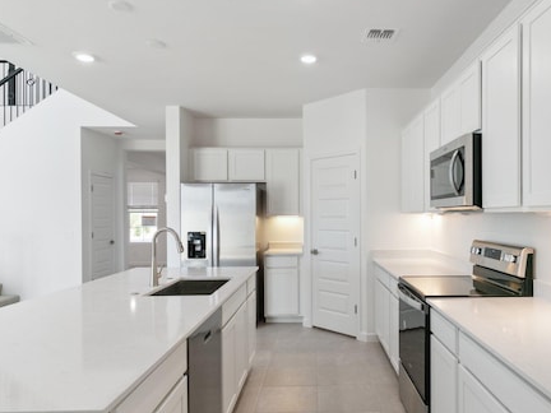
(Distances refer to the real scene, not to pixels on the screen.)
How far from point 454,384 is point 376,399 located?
49.9 inches

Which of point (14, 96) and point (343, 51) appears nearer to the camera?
point (343, 51)

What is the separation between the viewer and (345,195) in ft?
14.5

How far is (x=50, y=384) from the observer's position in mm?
1162

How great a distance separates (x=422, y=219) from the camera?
13.5 ft

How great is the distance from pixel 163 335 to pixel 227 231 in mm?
3330

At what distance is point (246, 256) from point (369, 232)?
5.18 ft

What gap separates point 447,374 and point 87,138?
612 cm

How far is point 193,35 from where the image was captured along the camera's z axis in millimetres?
3168

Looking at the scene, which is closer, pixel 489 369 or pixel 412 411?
pixel 489 369

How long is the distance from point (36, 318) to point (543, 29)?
2.54m

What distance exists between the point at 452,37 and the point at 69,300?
324cm

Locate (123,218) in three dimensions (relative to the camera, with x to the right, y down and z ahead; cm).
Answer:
(-265, 22, 719)

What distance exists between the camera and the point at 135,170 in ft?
33.2

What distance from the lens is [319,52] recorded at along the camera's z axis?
3364 mm

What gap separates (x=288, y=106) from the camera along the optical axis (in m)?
5.03

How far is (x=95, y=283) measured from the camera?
280cm

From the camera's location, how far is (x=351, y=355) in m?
3.78

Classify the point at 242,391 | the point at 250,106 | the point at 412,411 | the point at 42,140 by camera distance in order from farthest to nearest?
the point at 42,140, the point at 250,106, the point at 242,391, the point at 412,411

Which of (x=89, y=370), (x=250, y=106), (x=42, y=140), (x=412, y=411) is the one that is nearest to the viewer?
(x=89, y=370)

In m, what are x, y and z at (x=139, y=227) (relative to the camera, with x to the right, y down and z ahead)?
(-3.60, 0.58, 10.93)

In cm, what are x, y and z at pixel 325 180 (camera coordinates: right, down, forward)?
(62, -31, 464)

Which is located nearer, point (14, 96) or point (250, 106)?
point (250, 106)
